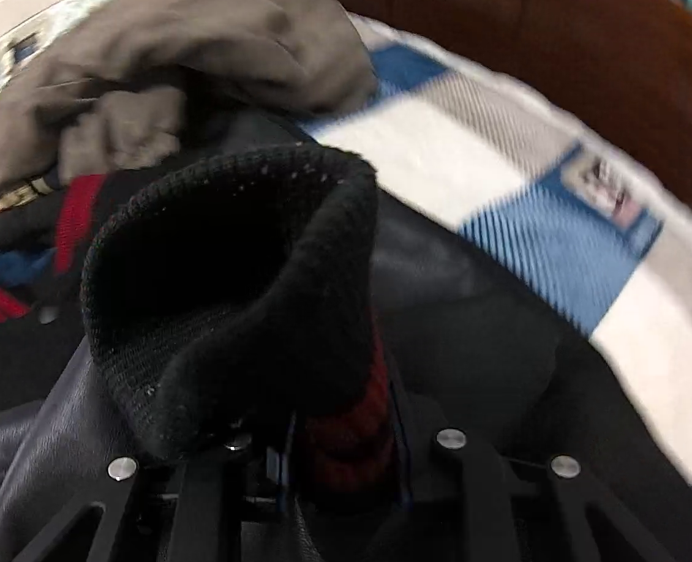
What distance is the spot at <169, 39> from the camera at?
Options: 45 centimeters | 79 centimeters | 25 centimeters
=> 25 centimeters
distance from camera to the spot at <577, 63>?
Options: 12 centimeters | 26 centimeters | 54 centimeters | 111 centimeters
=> 54 centimeters
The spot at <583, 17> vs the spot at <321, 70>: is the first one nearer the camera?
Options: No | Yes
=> No
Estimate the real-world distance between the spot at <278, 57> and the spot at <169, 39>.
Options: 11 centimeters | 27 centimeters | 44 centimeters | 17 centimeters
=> 11 centimeters
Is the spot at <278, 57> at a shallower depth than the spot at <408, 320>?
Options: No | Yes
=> No
